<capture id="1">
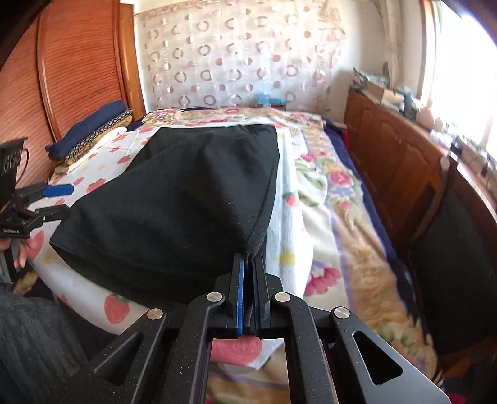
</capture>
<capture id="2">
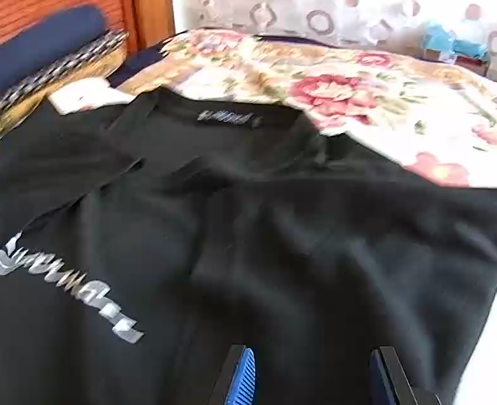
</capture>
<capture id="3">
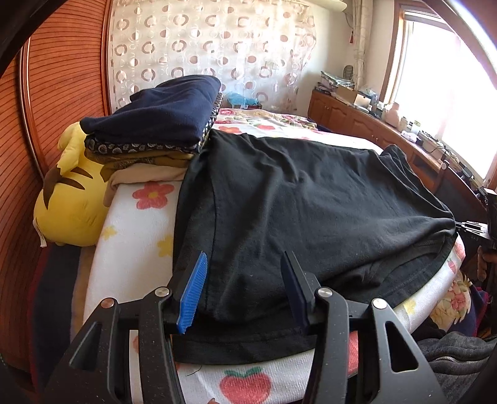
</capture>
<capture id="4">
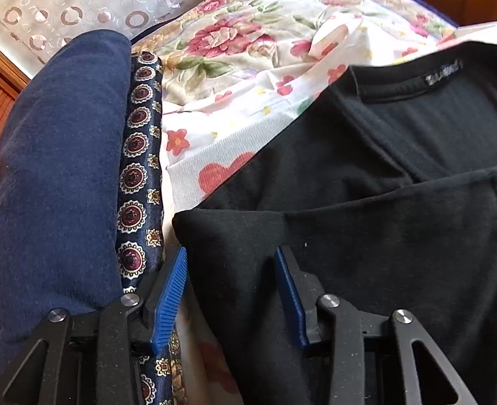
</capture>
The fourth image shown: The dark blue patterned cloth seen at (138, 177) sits 10.9 centimetres from the camera.
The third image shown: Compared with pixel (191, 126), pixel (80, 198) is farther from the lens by 11.5 centimetres.
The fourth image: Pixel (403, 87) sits 14.7 centimetres from the camera.
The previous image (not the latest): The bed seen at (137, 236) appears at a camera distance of 17.2 centimetres.
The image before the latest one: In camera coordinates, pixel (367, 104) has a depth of 139.7 centimetres.
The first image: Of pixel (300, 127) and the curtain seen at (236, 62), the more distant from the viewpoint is the curtain seen at (236, 62).
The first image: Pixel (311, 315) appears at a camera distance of 6.2 centimetres.
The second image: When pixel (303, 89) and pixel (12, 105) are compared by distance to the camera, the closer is pixel (12, 105).
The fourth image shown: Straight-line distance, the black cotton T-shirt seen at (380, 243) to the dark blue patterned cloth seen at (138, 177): 12.3 centimetres.
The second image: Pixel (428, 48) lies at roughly 157.8 centimetres from the camera.
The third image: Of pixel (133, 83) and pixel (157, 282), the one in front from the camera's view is pixel (157, 282).
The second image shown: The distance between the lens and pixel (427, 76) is 111.9 centimetres.
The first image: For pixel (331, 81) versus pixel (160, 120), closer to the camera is pixel (160, 120).
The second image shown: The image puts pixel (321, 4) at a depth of 181.9 centimetres.
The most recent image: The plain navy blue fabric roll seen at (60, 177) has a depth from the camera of 7.2 centimetres.
